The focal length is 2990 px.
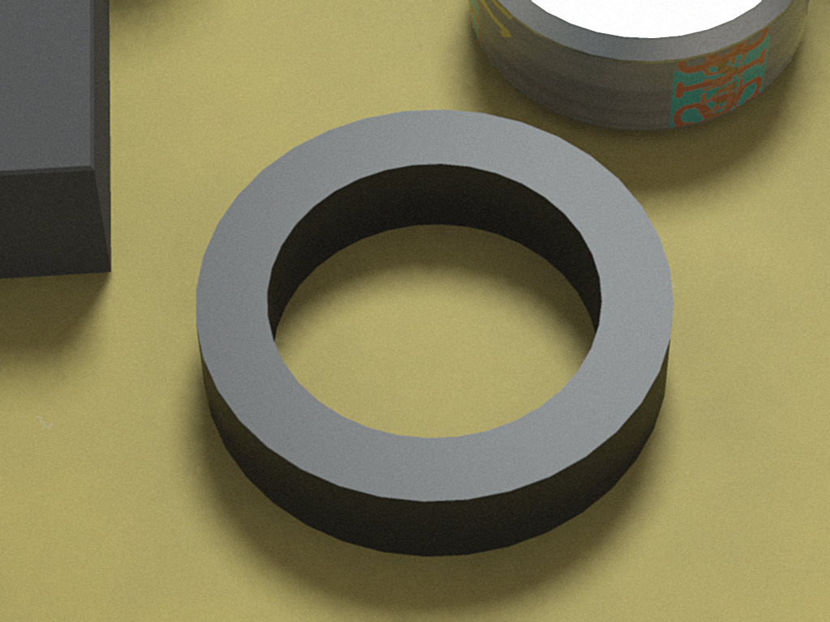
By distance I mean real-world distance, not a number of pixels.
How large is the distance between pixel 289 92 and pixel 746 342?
0.435ft

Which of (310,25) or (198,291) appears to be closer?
(198,291)

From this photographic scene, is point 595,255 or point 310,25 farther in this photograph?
point 310,25

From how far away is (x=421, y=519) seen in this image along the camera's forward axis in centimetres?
65.4

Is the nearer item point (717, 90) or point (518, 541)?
point (518, 541)

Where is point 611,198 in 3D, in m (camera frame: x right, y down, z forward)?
(0.046, -0.026, 0.693)

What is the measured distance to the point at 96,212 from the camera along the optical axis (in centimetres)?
69.2

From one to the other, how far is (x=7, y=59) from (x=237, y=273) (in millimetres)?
75

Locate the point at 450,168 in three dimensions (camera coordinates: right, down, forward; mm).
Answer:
(8, -34, 701)

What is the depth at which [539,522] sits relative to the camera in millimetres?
665

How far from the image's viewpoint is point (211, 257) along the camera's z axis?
0.69m

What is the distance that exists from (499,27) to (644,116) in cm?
4.1

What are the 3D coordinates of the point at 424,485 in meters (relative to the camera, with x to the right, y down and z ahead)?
(0.002, 0.038, 0.649)

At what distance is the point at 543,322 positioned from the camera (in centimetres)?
70.3

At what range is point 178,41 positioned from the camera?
75.3 cm

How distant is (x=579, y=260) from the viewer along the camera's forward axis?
2.283 ft

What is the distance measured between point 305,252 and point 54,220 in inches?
2.32

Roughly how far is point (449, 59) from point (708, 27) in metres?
0.07

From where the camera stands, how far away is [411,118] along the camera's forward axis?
2.321 feet

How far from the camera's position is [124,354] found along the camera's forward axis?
0.70 meters

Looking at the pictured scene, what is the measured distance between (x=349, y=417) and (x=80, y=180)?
0.269 feet
